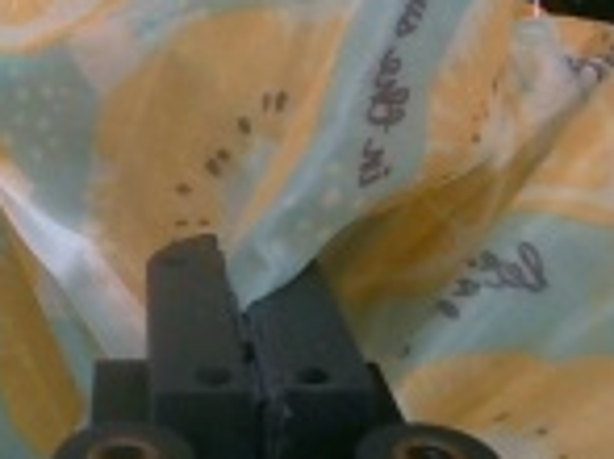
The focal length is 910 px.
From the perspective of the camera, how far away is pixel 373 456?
73mm

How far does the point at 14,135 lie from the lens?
0.111 metres

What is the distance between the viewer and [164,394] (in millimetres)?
77

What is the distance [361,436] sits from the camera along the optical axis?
0.080 meters

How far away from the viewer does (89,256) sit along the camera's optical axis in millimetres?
107

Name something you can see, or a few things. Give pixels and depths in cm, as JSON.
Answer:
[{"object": "cloth", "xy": [369, 118], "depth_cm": 10.2}]

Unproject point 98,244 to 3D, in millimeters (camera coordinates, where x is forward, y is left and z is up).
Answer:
(110, 26, -2)

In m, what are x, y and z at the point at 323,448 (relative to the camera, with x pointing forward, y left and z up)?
(0.079, -0.001, -0.019)

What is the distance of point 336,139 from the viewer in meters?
0.100

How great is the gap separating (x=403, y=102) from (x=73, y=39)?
0.135ft

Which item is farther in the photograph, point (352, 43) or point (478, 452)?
point (352, 43)

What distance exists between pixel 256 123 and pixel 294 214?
0.046ft

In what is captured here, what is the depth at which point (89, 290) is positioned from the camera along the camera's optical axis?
106mm

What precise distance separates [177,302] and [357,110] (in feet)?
0.095

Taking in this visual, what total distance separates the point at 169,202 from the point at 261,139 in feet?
0.045

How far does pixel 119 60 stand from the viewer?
11.0 cm
